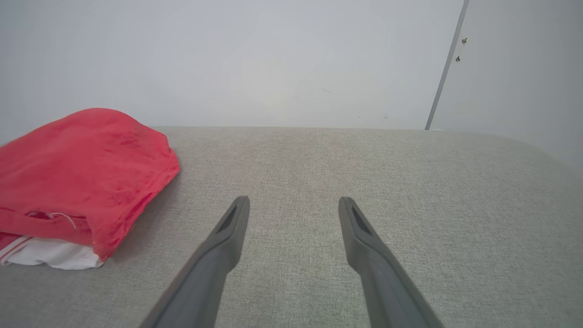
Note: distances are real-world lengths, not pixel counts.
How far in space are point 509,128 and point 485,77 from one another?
0.175 meters

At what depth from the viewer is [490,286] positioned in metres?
0.160

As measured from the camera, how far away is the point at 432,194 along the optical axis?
0.773 feet

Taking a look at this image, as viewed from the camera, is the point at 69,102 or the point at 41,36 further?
the point at 69,102

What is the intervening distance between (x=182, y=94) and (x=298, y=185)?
1.560 feet

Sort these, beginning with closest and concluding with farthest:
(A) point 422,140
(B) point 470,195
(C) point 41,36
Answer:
(B) point 470,195
(A) point 422,140
(C) point 41,36

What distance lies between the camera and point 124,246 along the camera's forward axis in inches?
7.75

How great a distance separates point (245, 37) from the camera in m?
0.488

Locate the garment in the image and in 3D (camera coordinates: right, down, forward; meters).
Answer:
(77, 169), at (-0.188, 0.005, 0.193)

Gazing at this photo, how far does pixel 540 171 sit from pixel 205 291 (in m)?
0.406

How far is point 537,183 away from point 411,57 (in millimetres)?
332

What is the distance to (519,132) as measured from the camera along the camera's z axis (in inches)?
23.62

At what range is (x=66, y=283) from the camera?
0.568 ft

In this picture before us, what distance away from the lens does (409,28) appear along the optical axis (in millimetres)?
446

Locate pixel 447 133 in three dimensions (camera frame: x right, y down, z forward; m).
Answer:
(0.258, -0.050, 0.374)

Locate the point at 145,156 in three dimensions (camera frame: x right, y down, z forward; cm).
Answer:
(-15.8, -0.7, 24.3)

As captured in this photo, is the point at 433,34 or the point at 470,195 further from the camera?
the point at 433,34

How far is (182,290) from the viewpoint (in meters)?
0.063
